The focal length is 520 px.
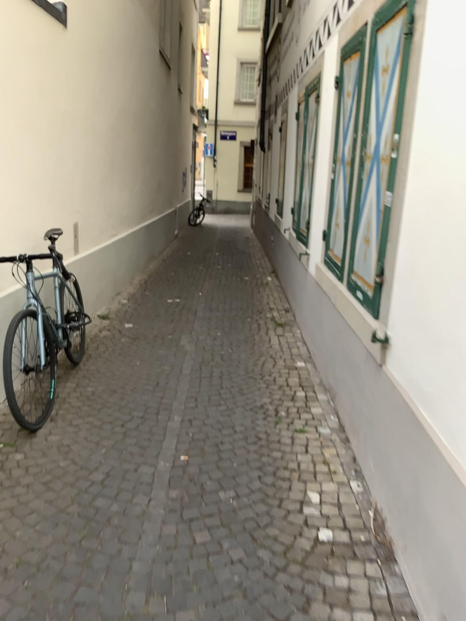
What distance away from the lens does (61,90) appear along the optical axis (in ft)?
13.4

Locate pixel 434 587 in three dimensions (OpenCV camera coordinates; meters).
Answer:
(0.64, 0.89, 1.67)

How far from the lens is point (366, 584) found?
1.94 m

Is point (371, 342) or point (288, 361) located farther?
point (288, 361)

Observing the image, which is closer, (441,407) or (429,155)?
(441,407)

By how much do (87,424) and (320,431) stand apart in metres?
1.37

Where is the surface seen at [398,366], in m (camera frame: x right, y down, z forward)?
(0.69, 0.24, 2.20)

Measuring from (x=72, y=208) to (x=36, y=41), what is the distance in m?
1.33

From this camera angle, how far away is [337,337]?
3373 mm

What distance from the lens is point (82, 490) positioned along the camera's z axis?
245 centimetres

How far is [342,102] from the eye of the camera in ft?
11.3

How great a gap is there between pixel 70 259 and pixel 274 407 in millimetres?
2369

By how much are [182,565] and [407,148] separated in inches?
75.4

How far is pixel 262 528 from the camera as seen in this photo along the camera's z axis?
225cm

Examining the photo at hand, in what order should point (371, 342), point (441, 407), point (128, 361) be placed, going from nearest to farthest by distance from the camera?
point (441, 407) < point (371, 342) < point (128, 361)

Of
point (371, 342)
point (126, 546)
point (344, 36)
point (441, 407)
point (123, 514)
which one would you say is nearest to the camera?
point (441, 407)

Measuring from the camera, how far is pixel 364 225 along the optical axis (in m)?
2.85

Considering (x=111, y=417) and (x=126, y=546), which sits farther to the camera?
(x=111, y=417)

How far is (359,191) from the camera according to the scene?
3.00 meters

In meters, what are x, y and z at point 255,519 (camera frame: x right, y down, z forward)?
(0.09, 0.93, 2.31)

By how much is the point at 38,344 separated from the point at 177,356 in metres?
1.50

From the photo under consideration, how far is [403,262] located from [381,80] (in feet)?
3.40

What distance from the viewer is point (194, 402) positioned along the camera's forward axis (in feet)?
11.5
